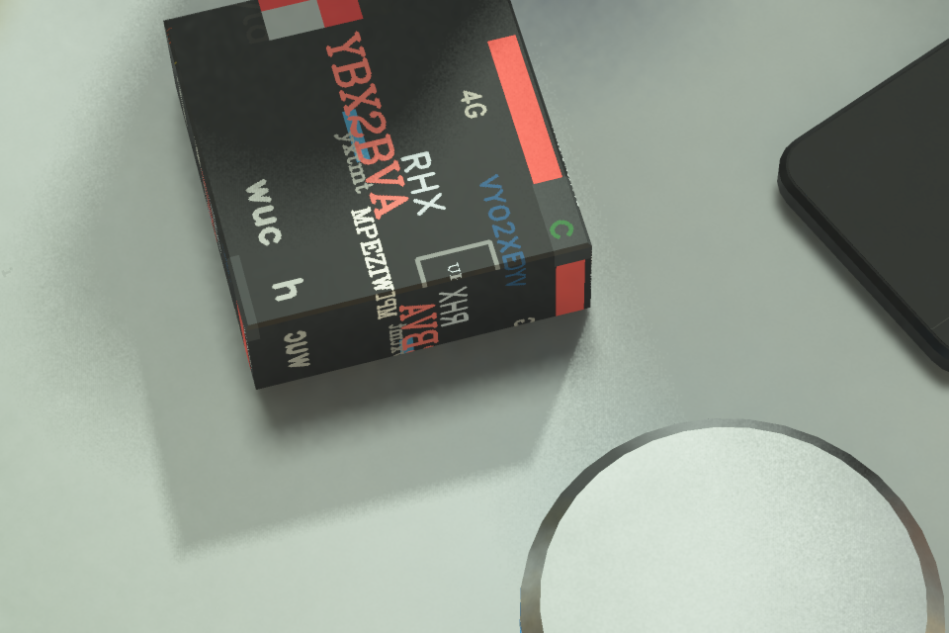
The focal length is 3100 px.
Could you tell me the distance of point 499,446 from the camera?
26.47 inches

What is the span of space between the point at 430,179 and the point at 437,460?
0.200 feet

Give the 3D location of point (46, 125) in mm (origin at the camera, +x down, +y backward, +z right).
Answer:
(-44, -714, -99)

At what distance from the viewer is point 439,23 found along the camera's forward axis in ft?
2.27

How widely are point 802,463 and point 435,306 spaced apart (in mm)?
90

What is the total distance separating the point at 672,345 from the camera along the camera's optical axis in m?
0.68

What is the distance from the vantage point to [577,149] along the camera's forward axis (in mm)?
708

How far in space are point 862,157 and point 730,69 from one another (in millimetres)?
41

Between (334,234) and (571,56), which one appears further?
(571,56)

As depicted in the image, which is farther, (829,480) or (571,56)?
(571,56)

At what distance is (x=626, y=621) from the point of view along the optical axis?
0.61 metres

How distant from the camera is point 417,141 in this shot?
0.68 metres

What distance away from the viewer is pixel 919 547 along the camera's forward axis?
0.62 metres

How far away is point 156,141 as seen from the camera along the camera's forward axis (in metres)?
0.71

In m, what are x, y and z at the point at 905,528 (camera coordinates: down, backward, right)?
(0.043, -0.623, 0.087)

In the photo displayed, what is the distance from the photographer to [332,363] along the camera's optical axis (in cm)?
67.8

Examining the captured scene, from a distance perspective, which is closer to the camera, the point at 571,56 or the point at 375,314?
the point at 375,314

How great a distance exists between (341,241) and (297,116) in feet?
0.11

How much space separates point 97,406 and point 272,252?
5.4 centimetres

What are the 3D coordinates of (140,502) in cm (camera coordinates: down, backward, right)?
(4.0, -66.7, -7.2)

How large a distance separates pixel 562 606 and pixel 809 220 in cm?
12.4
